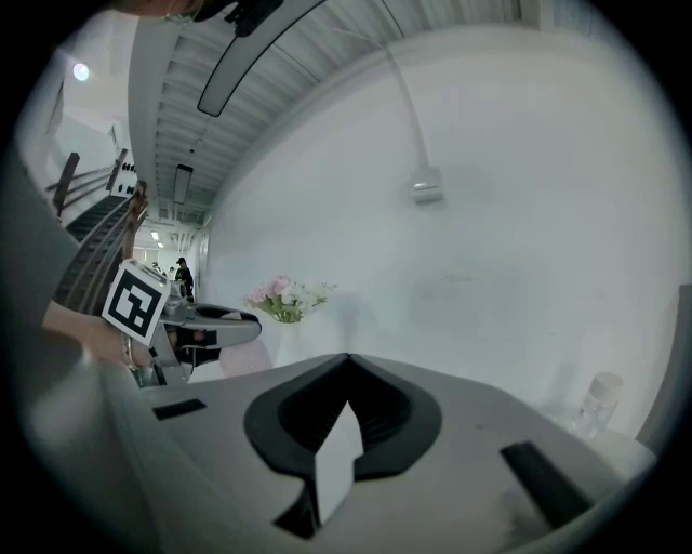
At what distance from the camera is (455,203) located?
1.262ft

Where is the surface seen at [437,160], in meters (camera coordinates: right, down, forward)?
(0.276, -0.348, 0.407)

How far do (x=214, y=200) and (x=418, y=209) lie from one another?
3.30 meters

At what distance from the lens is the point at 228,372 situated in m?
0.17

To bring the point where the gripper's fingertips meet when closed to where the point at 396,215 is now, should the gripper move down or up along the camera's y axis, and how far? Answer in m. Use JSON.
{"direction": "up", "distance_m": 0.233}

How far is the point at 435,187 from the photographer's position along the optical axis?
1.240ft

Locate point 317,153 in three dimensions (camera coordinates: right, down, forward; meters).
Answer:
(-0.157, -0.613, 0.715)

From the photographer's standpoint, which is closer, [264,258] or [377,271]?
[377,271]

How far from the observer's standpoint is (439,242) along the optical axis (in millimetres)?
411

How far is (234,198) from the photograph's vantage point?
57.70 inches

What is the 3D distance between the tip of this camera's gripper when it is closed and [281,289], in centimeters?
30.4

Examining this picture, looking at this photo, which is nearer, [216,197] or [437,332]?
[437,332]

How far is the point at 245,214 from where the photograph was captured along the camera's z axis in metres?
1.18

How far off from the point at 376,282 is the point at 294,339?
0.29 metres

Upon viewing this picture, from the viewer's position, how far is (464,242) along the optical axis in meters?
0.37

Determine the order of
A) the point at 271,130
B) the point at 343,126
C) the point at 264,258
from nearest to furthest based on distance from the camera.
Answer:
the point at 343,126, the point at 264,258, the point at 271,130

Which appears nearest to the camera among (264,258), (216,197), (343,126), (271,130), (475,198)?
(475,198)

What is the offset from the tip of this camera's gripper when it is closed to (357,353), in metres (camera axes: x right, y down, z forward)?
(0.039, 0.229, 0.431)

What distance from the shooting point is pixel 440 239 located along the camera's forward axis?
16.12 inches

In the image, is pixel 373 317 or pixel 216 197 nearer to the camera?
pixel 373 317

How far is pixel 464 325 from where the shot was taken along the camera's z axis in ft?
1.19

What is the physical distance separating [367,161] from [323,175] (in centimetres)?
22.2

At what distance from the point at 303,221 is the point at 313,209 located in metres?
0.08

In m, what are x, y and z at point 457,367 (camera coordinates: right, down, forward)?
(0.300, 0.258, 0.359)

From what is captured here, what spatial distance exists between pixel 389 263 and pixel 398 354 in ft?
0.93

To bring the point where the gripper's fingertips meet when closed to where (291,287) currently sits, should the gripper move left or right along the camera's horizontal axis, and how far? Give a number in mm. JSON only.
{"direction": "left", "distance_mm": 124}

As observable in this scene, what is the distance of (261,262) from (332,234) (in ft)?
1.96
